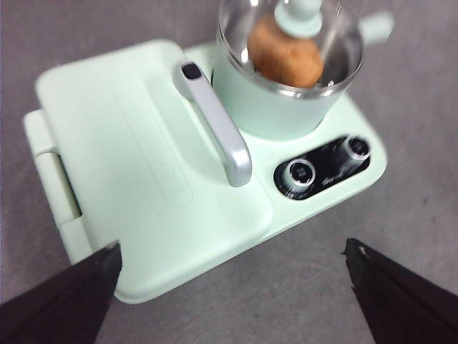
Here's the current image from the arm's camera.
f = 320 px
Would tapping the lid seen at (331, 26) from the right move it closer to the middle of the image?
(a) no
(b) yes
b
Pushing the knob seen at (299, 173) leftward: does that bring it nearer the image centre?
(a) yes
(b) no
a
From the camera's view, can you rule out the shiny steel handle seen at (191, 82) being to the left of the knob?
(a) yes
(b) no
b
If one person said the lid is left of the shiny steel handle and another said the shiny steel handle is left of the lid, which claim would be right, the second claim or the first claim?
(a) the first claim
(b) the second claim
b
